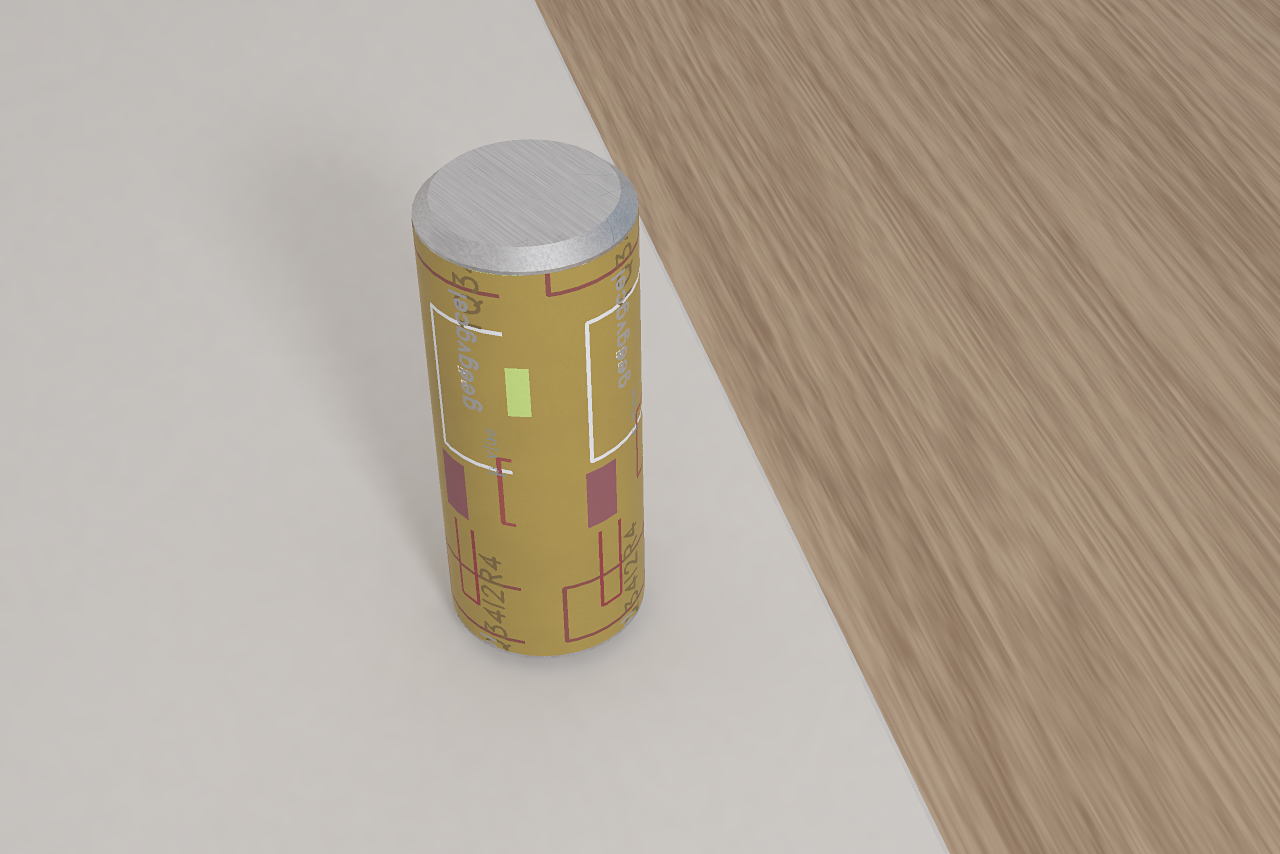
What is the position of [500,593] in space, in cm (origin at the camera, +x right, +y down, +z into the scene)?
(-3.6, 4.3, 50.5)

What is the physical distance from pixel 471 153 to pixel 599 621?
5.11 inches

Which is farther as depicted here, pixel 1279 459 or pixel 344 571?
pixel 1279 459

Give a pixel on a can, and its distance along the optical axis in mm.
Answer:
(536, 391), 459 mm

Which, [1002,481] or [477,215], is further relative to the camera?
[1002,481]

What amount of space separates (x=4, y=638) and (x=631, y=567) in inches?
6.80

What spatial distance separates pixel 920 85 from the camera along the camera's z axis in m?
1.968

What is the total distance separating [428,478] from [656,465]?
6.8cm

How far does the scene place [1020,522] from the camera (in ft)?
4.852

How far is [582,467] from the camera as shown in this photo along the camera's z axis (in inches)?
18.81

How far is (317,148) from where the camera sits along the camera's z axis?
2.357 feet

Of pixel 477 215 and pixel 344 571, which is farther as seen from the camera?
pixel 344 571

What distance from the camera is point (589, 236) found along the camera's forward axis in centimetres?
44.1

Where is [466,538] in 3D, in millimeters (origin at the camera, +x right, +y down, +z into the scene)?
(-44, 29, 500)

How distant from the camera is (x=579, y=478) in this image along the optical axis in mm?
480

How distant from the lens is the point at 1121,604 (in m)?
1.412

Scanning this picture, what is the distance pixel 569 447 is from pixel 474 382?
0.095ft

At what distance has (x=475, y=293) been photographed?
44.3cm
